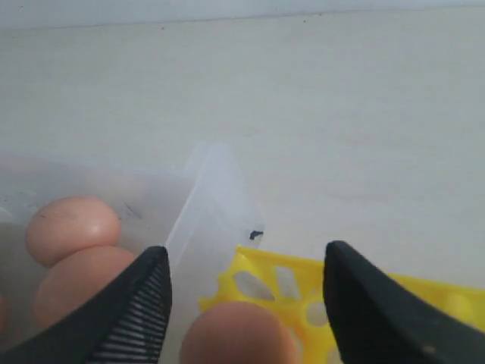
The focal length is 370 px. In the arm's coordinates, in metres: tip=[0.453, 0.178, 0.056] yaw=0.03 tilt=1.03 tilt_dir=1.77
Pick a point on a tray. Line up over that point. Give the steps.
Tray: pixel (261, 277)
Going straight down, the gripper lands at: (287, 336)
Error right in the image: about -0.008 m
Error up in the image: about 0.024 m
Image right, in the arm's axes = (cos(yaw), sin(yaw)) = (cos(0.03), sin(0.03)) = (1.000, 0.030)
Image up, in the arm's axes = (-sin(yaw), cos(yaw)) = (-0.030, 1.000)
Move = error right * image right + error up * image up = -0.008 * (1.000, 0.030) + 0.024 * (-0.030, 1.000) = (-0.009, 0.024) m
Goal = tip + move = (0.453, 0.178) + (-0.009, 0.024) = (0.444, 0.202) m
Distance to move = sqrt((-0.009)^2 + 0.024^2) = 0.026 m
Lined up already (within 0.02 m)? 0.026 >= 0.02, so no
